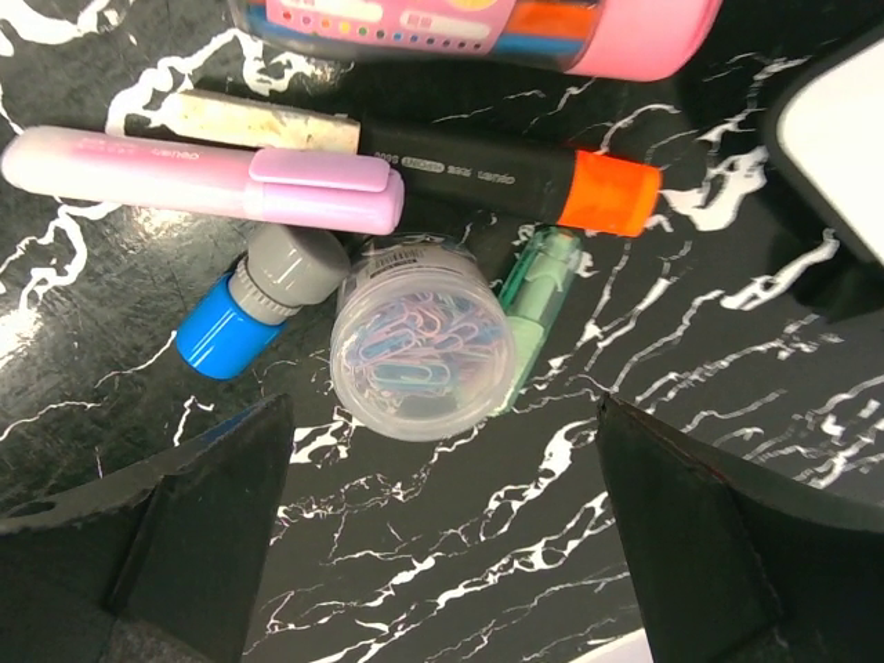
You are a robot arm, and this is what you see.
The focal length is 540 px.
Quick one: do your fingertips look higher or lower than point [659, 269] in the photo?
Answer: lower
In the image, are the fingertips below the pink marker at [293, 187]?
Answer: yes
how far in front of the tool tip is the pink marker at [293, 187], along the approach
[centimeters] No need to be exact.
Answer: 6
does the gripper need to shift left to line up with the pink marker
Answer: yes
